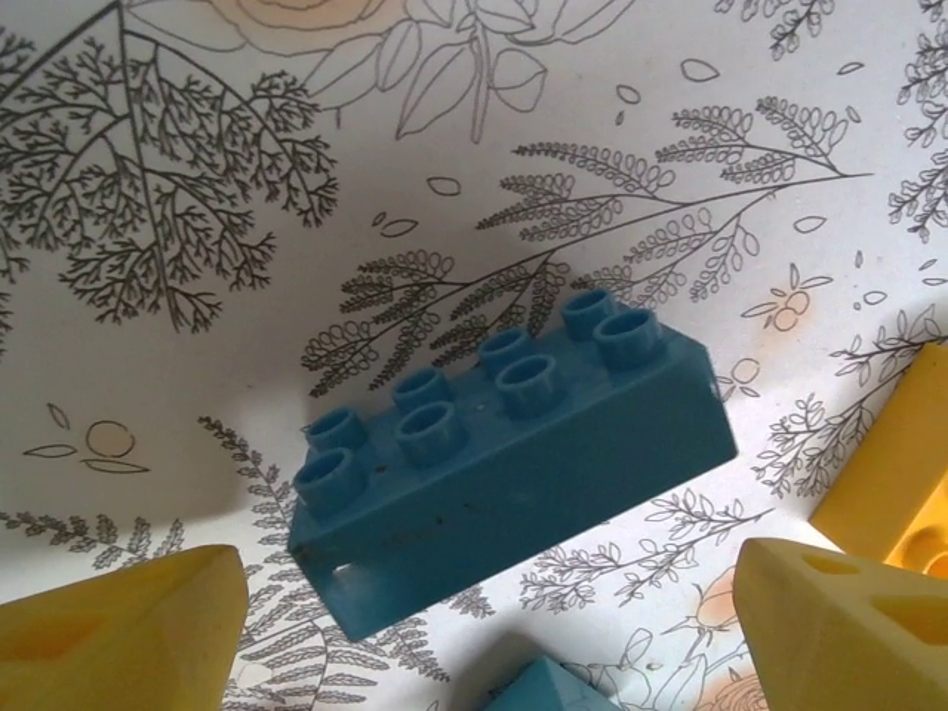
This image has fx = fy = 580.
- Could you work out the distance between the floral desk seen at (178, 178) and the blue eight-stud plastic brick seen at (511, 459)? Use cm.
- I'd say 6.7 centimeters.
- Need depth of the blue eight-stud plastic brick seen at (511, 459) from the camera. Use cm.
- I'd estimate 7.8 centimeters.
- What's the end-to-end length of the blue eight-stud plastic brick seen at (511, 459)? Use cm.
- Around 6.3 centimeters long.
